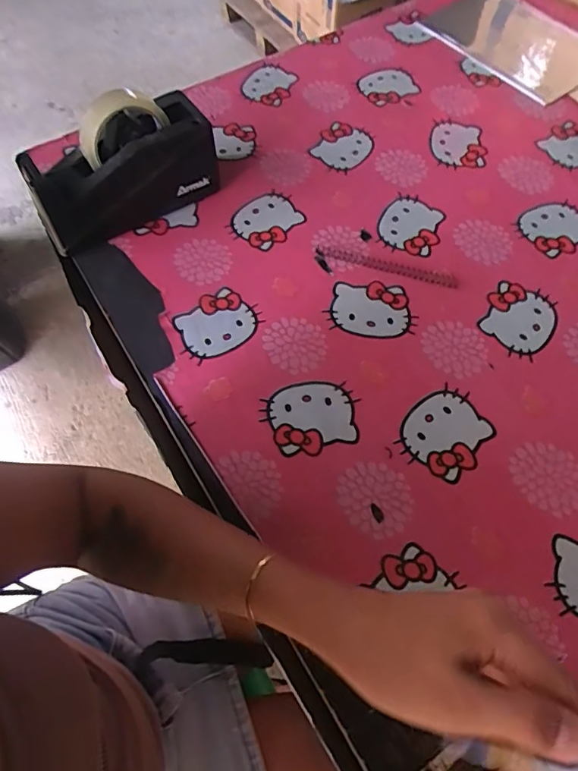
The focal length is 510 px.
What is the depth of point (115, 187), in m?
0.507
